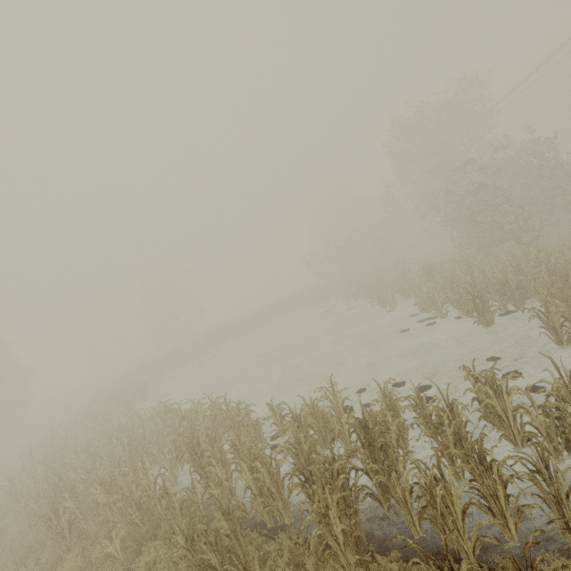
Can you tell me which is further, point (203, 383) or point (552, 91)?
point (552, 91)

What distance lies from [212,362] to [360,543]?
23.8m

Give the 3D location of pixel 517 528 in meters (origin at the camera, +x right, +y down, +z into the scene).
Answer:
(3.52, 3.68, 4.32)

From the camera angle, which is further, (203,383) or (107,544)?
(203,383)

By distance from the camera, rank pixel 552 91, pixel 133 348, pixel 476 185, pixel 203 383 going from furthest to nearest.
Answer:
pixel 133 348 > pixel 552 91 > pixel 203 383 > pixel 476 185

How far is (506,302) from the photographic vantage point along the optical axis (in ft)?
38.2

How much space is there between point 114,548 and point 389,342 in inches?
510

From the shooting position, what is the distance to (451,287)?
13.7 metres

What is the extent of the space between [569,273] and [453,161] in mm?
17527

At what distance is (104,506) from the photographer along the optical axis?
8023 mm

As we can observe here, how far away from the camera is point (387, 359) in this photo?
1305cm

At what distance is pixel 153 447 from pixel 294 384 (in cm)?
677

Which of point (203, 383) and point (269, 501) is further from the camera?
point (203, 383)

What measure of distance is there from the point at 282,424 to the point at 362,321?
12.1m

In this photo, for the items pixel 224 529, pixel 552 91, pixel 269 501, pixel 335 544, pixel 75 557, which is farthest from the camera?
pixel 552 91

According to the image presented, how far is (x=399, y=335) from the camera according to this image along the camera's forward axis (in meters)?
15.3

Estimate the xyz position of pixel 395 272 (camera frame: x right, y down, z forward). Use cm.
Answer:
(857, -101, 2220)

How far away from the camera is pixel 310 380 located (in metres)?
14.4

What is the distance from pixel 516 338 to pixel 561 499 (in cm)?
756

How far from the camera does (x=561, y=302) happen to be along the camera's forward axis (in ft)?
26.2

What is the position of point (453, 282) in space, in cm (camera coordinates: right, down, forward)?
(808, -15, 1372)

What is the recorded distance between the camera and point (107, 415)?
16031 mm
